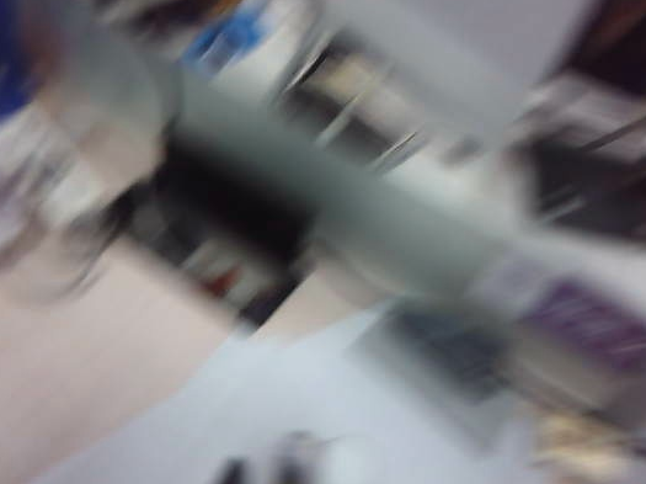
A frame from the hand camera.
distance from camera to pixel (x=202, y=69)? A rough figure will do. It's roughly 65 cm from the lens.
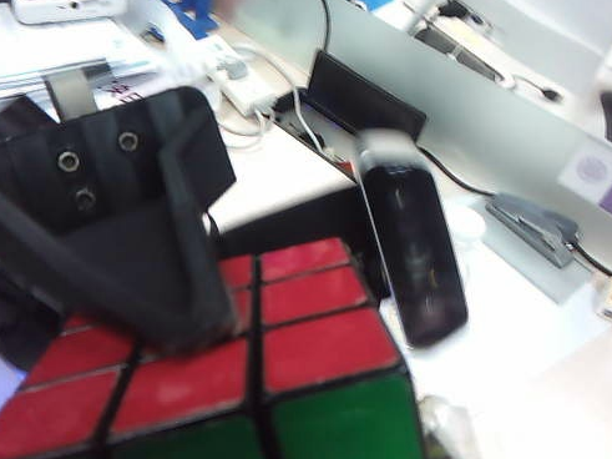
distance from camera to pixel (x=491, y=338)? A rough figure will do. It's roughly 70 cm from the lens.
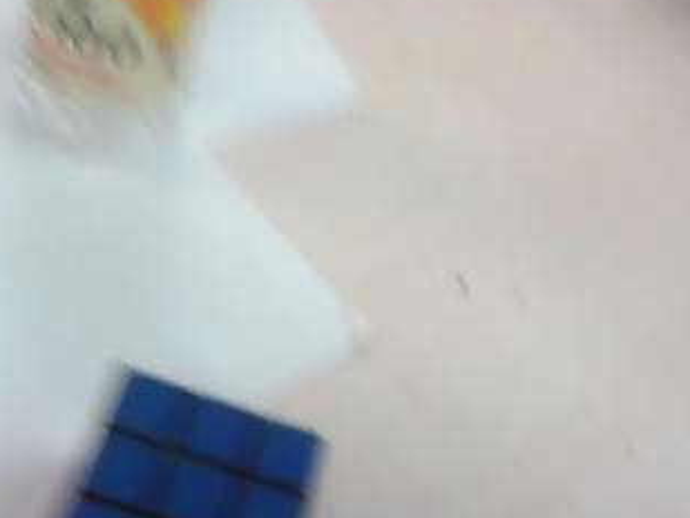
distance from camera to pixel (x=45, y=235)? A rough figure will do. It's roughly 34 cm from the lens.
